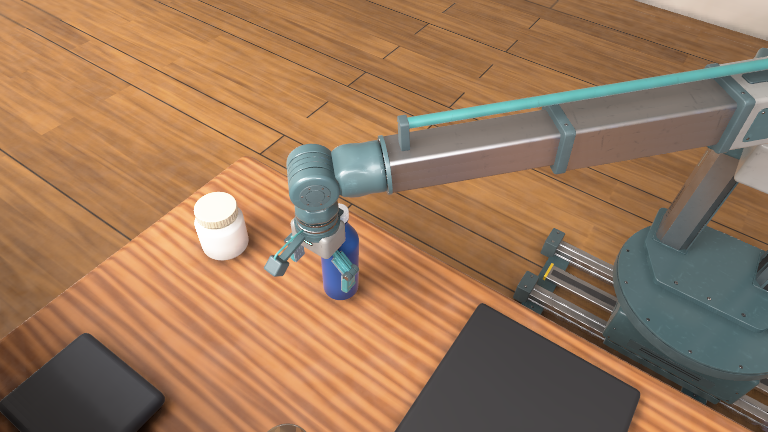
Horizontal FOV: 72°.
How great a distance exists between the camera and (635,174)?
1913 mm

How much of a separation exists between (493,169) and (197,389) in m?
0.584

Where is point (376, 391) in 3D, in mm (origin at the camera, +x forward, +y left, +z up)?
(874, 12, -287)

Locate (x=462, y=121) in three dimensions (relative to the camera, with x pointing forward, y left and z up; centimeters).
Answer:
(207.5, -30.5, 36.8)

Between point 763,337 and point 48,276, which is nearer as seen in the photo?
point 763,337

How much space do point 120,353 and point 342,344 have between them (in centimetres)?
37.3

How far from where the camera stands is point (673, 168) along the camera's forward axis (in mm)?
1943

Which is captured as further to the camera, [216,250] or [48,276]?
[48,276]

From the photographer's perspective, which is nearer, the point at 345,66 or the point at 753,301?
the point at 753,301

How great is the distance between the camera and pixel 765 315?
123.3 centimetres

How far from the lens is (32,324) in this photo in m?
0.929

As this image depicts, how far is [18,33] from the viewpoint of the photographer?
2361mm

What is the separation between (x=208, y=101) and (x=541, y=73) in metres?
1.402

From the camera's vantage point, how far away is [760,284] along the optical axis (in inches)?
50.48

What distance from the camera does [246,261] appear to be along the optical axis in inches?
40.82

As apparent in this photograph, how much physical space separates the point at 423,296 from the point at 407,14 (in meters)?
1.977

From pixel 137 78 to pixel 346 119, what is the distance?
2.918 ft

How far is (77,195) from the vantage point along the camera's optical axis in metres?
1.737

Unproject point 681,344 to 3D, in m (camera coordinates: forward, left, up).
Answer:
(1.192, -0.665, -0.287)

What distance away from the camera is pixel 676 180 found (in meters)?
1.901

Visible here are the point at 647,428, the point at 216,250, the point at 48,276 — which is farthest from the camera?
the point at 48,276

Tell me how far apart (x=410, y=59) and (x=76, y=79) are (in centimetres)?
137.9

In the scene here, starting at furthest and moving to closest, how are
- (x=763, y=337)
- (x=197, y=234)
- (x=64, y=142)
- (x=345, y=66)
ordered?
(x=345, y=66), (x=64, y=142), (x=763, y=337), (x=197, y=234)
